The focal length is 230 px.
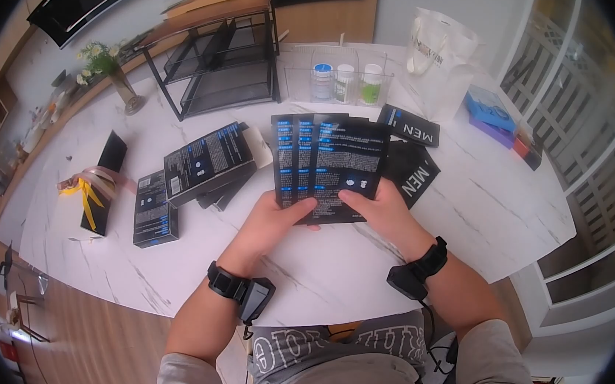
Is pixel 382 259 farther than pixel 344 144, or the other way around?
pixel 382 259

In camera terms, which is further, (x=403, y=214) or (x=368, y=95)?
(x=368, y=95)

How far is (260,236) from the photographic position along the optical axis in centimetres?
29.7

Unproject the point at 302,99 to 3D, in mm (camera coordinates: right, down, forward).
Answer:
(-14, -244, 562)

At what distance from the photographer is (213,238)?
39.5cm

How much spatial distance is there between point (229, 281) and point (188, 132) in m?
0.434

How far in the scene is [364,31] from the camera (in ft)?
4.803

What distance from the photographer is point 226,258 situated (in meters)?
0.299

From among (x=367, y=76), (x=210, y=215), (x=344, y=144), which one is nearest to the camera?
(x=344, y=144)

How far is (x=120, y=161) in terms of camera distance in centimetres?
50.3

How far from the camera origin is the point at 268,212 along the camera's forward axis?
302mm

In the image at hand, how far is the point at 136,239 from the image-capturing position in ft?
1.229

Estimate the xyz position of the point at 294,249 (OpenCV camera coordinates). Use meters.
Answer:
(-0.023, 0.099, 0.382)

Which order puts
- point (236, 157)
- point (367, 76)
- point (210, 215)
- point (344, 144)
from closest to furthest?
1. point (344, 144)
2. point (236, 157)
3. point (210, 215)
4. point (367, 76)

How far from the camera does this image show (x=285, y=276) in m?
0.359

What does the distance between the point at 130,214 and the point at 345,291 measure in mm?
509

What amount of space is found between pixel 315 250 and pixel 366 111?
1.207 ft

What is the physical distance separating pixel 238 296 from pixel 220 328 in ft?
0.198

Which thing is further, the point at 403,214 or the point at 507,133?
the point at 507,133

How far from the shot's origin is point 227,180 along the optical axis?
0.370m

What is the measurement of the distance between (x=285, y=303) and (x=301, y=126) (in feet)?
0.895

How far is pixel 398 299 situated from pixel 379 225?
0.146 metres

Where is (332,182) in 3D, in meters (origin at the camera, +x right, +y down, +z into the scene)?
(0.034, -0.013, 0.311)
